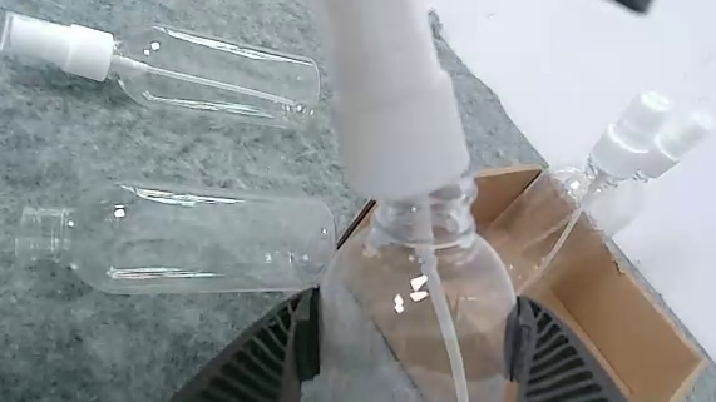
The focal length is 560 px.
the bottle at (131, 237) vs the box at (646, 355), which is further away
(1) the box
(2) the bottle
(1) the box
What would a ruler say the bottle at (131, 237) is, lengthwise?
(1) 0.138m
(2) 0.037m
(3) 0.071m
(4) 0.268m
(1) 0.138m
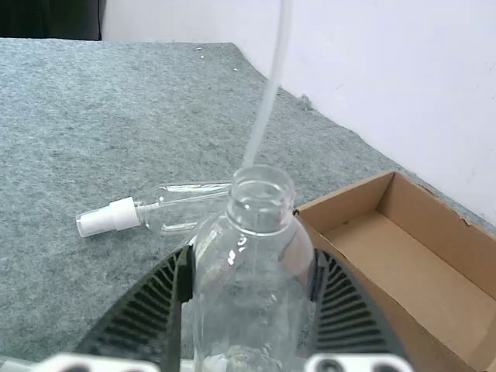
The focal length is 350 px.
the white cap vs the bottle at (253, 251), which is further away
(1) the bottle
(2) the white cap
(2) the white cap
